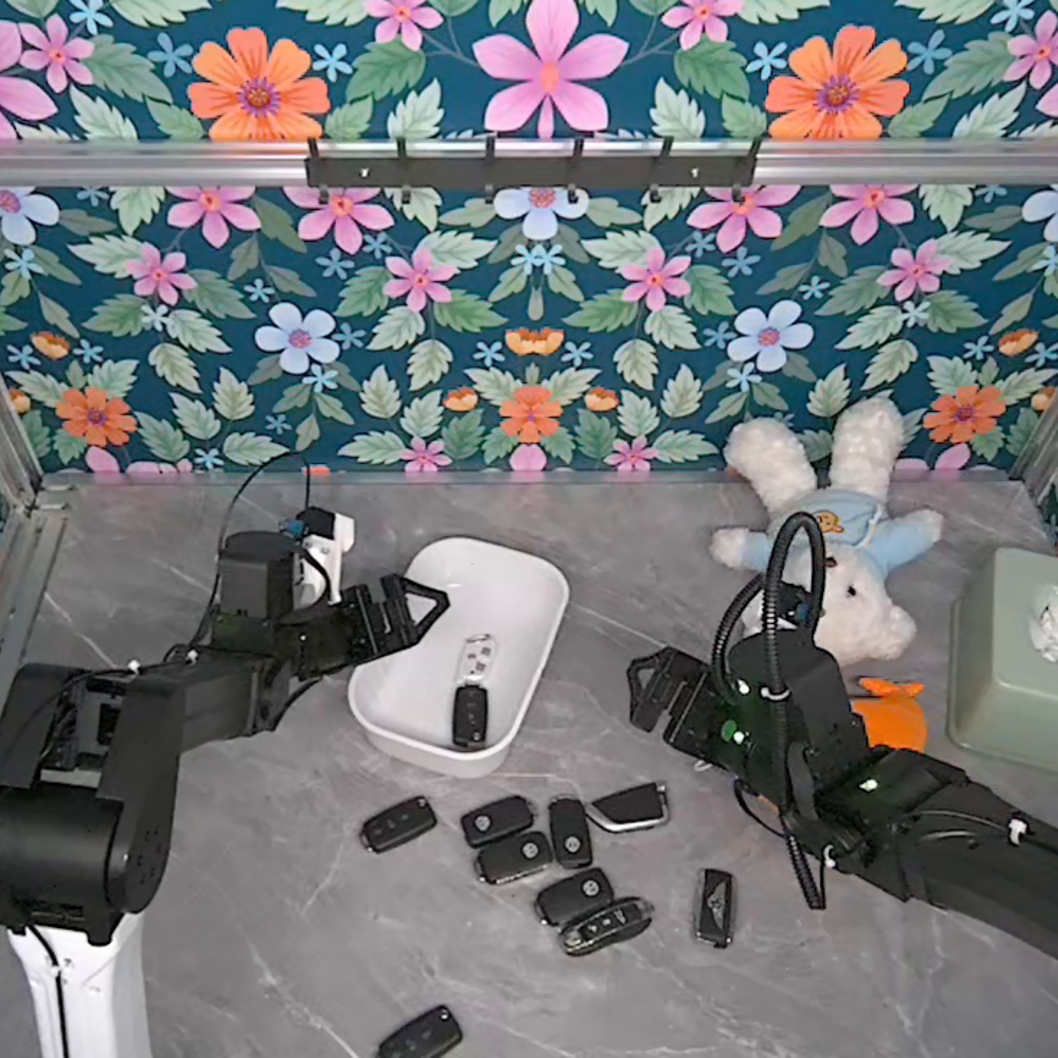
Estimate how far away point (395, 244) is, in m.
1.03
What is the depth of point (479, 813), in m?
0.94
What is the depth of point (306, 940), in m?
0.90
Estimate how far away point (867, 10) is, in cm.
85.6
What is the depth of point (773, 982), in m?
0.87
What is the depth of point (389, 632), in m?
0.91
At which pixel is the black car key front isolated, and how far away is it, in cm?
(427, 1038), 82.7 cm
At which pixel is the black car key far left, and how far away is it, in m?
(384, 829), 0.941 m
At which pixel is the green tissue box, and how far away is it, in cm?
(1035, 660), 96.2 cm
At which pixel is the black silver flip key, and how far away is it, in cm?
(623, 810), 95.8 cm
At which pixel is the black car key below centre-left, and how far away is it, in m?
(521, 854), 0.926 m
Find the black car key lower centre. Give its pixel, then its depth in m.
(567, 898), 0.905 m
